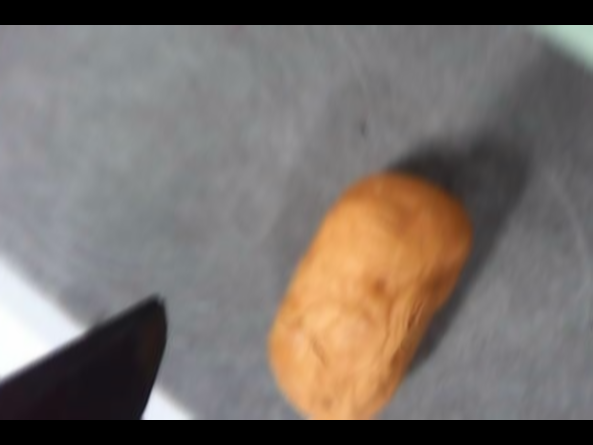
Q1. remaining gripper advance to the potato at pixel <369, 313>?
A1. 2.1 inches

